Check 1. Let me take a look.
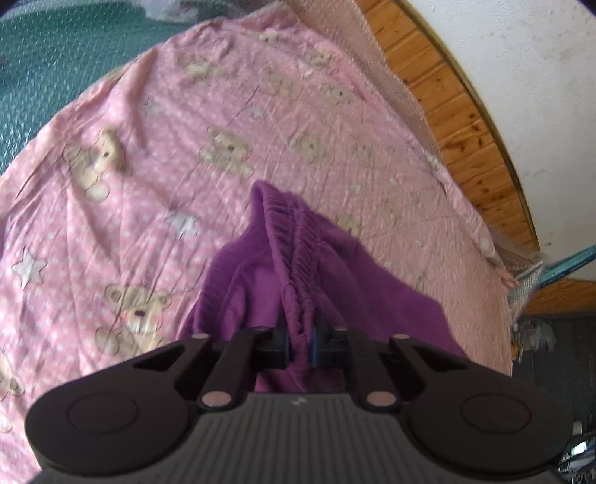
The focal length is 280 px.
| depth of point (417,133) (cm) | 56 |
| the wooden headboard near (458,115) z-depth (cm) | 51 |
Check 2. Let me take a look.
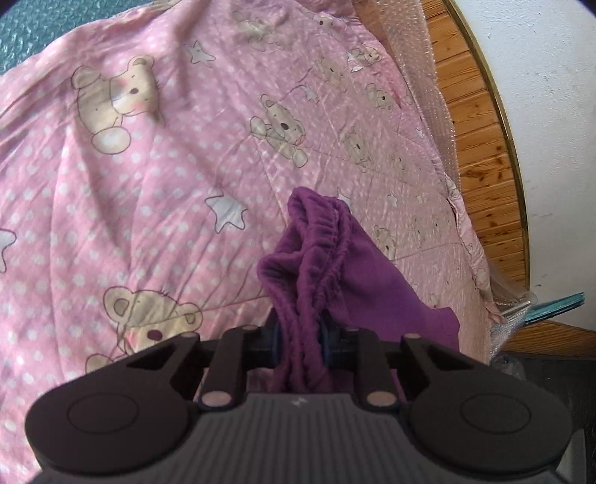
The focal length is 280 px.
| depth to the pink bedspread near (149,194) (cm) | 12 |
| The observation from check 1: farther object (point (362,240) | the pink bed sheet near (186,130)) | point (362,240) |
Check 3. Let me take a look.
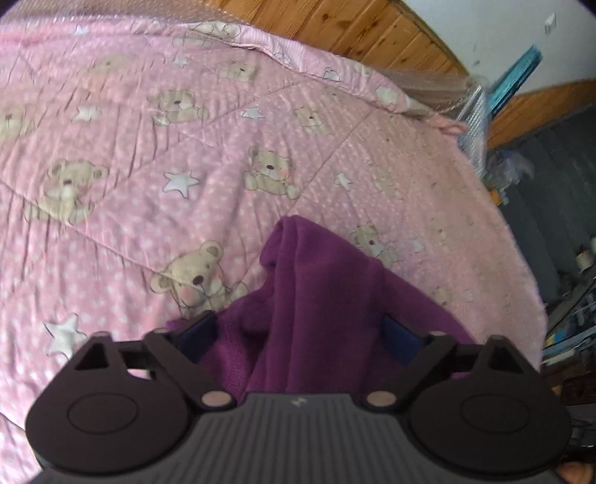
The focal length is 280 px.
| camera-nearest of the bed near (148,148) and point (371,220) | bed near (148,148) |
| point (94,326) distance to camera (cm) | 11 |
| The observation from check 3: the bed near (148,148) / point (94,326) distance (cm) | 14 |
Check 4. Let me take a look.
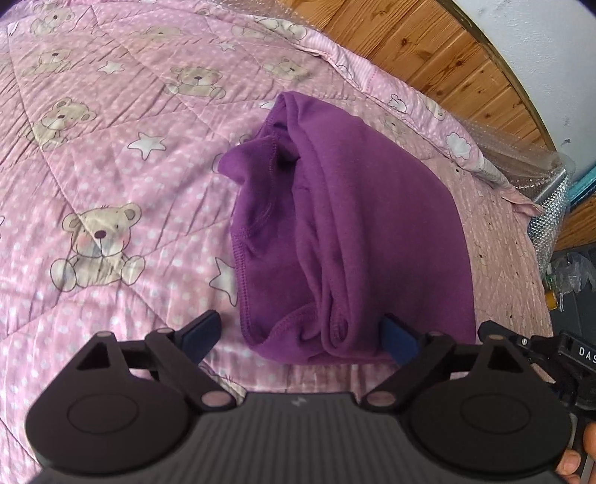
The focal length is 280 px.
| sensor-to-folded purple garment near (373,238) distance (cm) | 16 |
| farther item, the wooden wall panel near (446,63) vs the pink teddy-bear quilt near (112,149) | wooden wall panel |
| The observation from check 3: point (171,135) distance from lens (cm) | 20 |
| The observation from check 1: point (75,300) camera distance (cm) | 13 |
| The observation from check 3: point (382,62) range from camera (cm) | 50 |
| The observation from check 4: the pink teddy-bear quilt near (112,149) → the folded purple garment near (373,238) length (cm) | 18 |
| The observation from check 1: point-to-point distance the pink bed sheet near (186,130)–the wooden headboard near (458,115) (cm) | 59 |
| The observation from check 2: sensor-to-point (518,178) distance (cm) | 53 |
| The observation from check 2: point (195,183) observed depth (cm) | 13 |
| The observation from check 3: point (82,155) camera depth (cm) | 15 |
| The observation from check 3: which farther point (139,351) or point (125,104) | point (125,104) |
